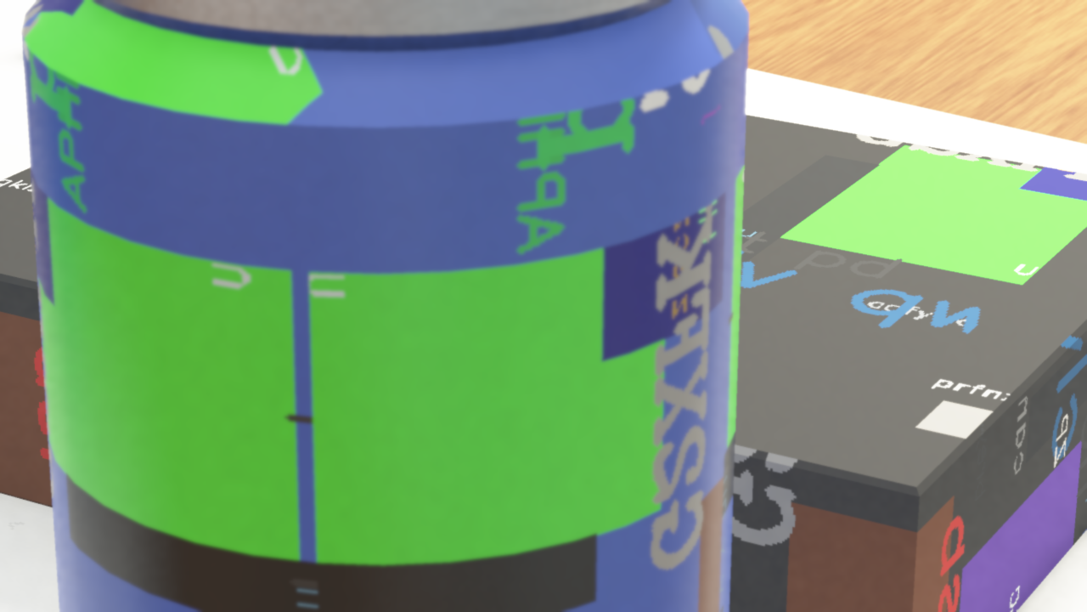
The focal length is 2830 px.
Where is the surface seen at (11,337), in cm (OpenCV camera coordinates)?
(-7.8, 0.5, 41.6)

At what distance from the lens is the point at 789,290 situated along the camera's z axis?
16.14 inches

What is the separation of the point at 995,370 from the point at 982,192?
72mm

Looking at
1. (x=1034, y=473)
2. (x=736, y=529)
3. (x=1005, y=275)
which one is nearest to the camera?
(x=736, y=529)

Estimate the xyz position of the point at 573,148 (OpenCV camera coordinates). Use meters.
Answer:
(0.003, -0.013, 0.237)

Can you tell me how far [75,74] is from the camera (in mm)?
243

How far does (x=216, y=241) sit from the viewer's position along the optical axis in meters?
0.238

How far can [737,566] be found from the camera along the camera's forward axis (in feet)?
1.199

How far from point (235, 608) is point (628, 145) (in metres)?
0.054

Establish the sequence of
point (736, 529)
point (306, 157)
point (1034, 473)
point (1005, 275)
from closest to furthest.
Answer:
point (306, 157) → point (736, 529) → point (1034, 473) → point (1005, 275)

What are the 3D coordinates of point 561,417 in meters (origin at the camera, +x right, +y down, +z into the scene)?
(0.002, 0.010, 0.246)

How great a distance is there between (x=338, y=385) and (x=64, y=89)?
3.5 centimetres

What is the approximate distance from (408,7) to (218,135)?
0.063ft

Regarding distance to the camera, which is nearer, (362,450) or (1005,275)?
(362,450)

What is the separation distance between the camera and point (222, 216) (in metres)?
0.237

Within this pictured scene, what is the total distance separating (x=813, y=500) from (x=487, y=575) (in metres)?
0.115

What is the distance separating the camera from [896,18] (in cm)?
67.2

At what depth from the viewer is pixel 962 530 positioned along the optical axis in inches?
14.42

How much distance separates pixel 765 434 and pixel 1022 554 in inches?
2.00

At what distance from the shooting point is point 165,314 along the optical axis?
0.244m

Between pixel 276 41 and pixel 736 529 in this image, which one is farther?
pixel 736 529

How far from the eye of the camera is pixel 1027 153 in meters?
0.580
